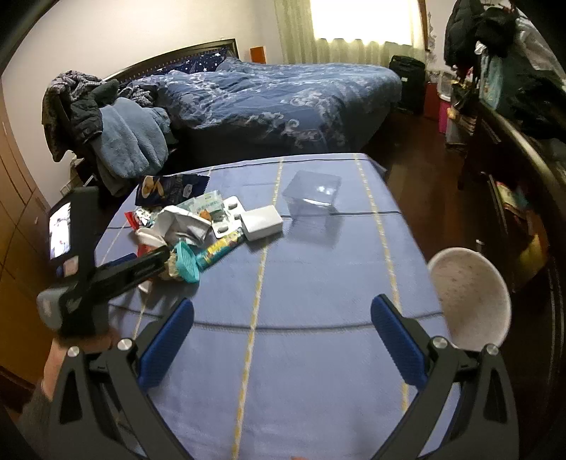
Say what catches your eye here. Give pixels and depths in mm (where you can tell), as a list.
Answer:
- small white box (262, 221): 285 mm
- white bowl (471, 294)
- clear plastic box (313, 193)

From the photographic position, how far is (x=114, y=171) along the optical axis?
55.0 centimetres

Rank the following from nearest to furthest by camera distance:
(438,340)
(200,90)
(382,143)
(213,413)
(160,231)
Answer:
(438,340) → (213,413) → (160,231) → (200,90) → (382,143)

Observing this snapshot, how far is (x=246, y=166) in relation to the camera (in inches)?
17.37

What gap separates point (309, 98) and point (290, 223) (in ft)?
1.51

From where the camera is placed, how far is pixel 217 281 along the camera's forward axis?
0.26m

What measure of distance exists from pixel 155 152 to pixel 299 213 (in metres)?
0.68

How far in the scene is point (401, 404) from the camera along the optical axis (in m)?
0.14

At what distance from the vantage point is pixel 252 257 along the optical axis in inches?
10.89

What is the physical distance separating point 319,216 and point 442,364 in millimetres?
267

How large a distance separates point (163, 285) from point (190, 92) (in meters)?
0.80

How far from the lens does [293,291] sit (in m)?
0.24

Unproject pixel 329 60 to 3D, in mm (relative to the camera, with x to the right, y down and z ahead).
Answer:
(648, -2469, 2303)

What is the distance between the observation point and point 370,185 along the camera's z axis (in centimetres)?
35.2

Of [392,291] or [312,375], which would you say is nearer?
[312,375]

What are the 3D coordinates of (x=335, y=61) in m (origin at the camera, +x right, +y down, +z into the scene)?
(0.721, -2.429, 2.275)

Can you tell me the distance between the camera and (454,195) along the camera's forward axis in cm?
104.1

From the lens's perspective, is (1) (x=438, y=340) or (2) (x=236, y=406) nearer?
(1) (x=438, y=340)
